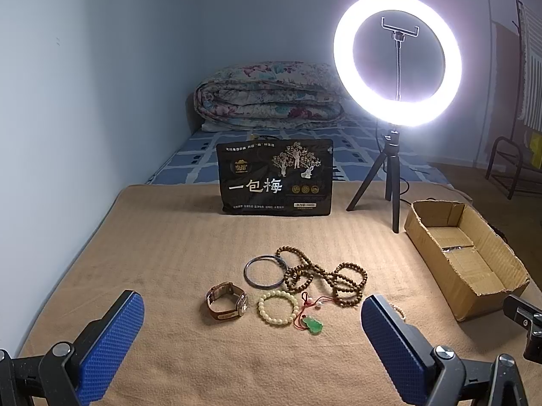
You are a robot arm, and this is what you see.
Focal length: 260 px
how long is the thing, the black snack bag
Use cm. Round it. Say it as you would aloud.
Answer: Twenty-three centimetres
What's the minimum gripper opening that fits around the black snack bag in cm? Round it. Say it as you would aloud.
Answer: Sixteen centimetres
Which one is less deep in the scene, the cardboard box or the tan blanket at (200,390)?
Answer: The tan blanket
what depth is the brown-strap watch at
Use cm. Round it. Say it as you would aloud.
Answer: Thirty-eight centimetres
